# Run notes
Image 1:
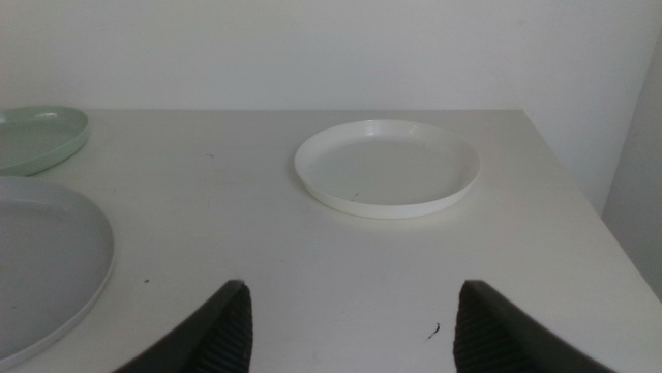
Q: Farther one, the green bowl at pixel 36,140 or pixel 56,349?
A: It's the green bowl at pixel 36,140.
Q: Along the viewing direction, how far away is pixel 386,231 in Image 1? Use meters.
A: It's 0.395 m away.
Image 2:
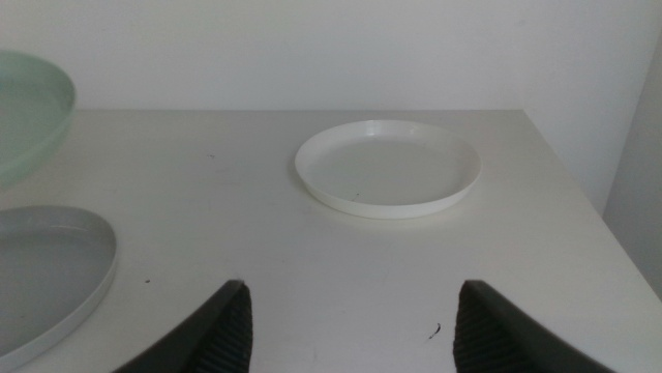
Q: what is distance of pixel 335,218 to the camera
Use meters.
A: Close to 0.415 m.
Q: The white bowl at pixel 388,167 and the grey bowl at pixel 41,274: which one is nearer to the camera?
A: That would be the grey bowl.
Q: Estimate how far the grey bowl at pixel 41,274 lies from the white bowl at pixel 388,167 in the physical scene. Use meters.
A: Somewhere around 0.320 m.
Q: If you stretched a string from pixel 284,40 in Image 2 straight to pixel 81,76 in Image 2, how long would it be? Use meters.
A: It's about 0.285 m.
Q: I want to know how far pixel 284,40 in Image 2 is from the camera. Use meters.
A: About 0.588 m from the camera.
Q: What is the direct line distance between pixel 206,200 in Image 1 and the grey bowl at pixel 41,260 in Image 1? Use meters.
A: Looks like 0.140 m.
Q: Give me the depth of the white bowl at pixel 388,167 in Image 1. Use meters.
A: The white bowl at pixel 388,167 in Image 1 sits about 0.488 m away.
